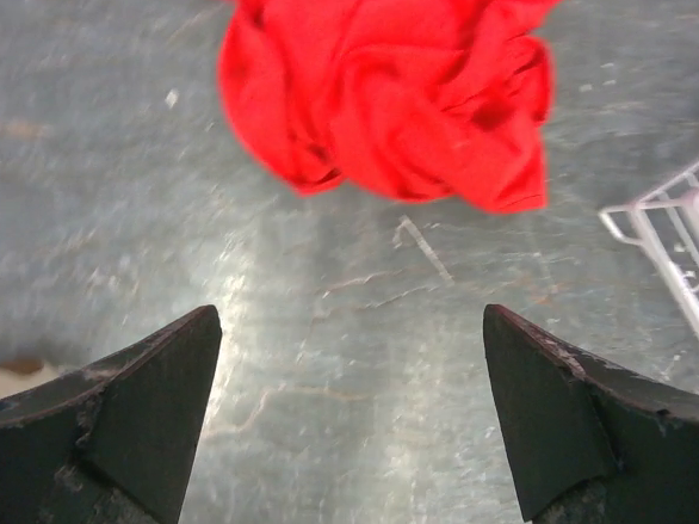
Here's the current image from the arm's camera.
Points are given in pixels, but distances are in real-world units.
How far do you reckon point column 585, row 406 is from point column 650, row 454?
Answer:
1.9 centimetres
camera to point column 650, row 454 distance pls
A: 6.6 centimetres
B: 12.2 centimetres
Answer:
A
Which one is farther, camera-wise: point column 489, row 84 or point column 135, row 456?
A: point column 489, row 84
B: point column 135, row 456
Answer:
A
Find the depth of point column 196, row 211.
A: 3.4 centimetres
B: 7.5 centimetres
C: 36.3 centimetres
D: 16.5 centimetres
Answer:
C
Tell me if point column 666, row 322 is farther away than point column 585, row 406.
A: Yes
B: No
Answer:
A
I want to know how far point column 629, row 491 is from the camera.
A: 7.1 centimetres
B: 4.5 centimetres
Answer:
A
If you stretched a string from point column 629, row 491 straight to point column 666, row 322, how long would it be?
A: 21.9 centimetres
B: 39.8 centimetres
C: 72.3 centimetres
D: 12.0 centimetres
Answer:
B
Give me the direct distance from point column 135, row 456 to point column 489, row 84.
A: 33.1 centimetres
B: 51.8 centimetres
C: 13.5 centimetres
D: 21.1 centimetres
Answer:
A
